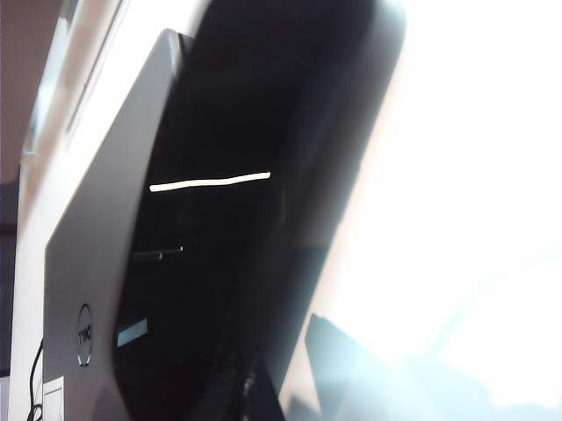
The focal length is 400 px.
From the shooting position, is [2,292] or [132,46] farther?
[2,292]

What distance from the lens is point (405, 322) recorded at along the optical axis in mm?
99

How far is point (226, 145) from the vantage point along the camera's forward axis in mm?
146

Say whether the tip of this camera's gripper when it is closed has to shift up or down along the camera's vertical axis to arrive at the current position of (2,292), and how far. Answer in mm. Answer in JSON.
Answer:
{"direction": "down", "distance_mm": 446}

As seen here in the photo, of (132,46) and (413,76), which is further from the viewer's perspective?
(132,46)

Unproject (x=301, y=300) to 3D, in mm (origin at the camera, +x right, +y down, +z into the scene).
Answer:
(5, 30, 130)

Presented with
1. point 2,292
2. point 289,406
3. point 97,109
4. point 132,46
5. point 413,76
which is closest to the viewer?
point 413,76

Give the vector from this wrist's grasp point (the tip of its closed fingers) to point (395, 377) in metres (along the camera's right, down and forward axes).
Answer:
(0.036, 0.005, 0.004)

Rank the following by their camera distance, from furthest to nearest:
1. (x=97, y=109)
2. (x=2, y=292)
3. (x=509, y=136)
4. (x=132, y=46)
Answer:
1. (x=2, y=292)
2. (x=97, y=109)
3. (x=132, y=46)
4. (x=509, y=136)

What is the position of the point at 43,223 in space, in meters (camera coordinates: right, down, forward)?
(-0.350, 0.020, 0.579)

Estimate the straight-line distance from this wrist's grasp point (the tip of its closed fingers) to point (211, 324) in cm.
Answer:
6.4

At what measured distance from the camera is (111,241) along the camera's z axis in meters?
0.228

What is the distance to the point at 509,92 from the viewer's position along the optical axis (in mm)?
83

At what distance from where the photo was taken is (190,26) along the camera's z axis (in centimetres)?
21.6

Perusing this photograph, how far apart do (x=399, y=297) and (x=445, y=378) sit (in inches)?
0.80

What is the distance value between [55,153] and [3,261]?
7.570 feet

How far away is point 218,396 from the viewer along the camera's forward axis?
3.16 inches

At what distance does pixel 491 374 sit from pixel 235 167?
0.101 meters

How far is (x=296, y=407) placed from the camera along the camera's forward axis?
0.421 feet

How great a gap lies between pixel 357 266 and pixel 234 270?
58 mm

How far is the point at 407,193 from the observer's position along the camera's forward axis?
0.333ft

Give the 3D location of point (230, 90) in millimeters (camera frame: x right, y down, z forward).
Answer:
(-19, -42, 140)

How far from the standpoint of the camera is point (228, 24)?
0.135 meters

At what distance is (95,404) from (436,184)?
0.226 m

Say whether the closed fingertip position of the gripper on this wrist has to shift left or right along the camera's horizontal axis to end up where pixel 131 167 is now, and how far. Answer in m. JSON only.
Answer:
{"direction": "left", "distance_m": 0.071}

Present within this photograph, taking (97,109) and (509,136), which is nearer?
(509,136)

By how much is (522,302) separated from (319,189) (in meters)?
0.065
